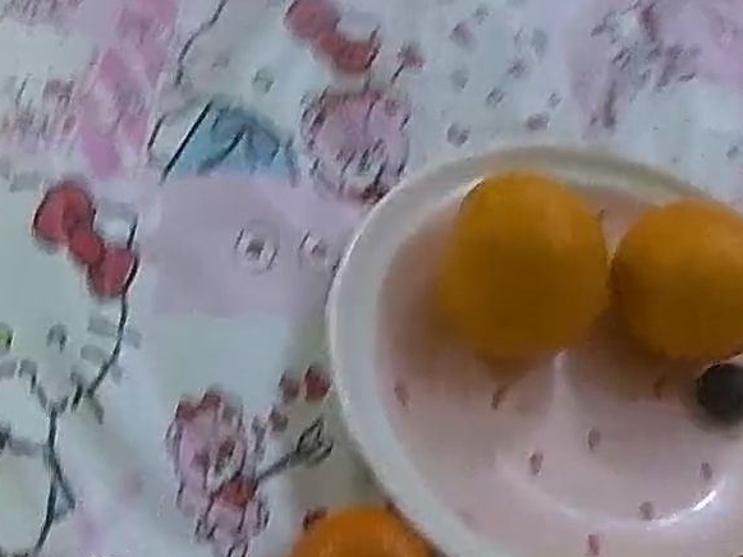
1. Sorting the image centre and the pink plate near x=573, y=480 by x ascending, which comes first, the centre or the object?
The centre
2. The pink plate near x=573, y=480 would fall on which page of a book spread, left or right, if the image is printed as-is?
Right
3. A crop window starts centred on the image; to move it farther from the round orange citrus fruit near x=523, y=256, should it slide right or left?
Left
